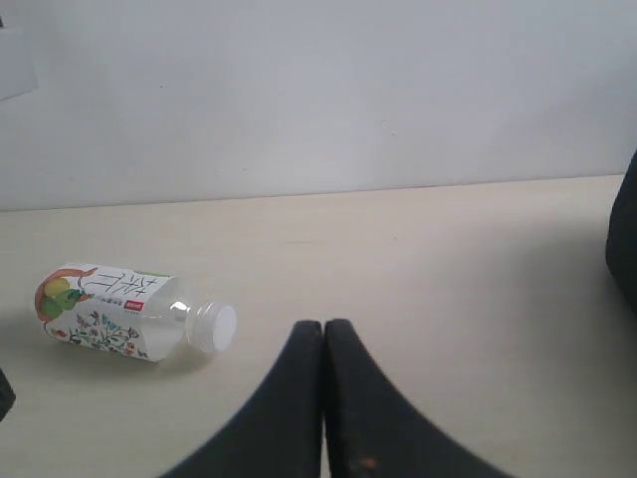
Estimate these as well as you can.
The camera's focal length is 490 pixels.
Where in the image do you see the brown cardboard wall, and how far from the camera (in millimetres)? I can't spot any brown cardboard wall.
Point to a pale wall. (319, 90)
Give the depth of the surface at (383, 425) relative to the camera. In millimetres, please. 73 mm
Is the surface at (323, 136) at a shallower depth than the surface at (314, 334)? nope
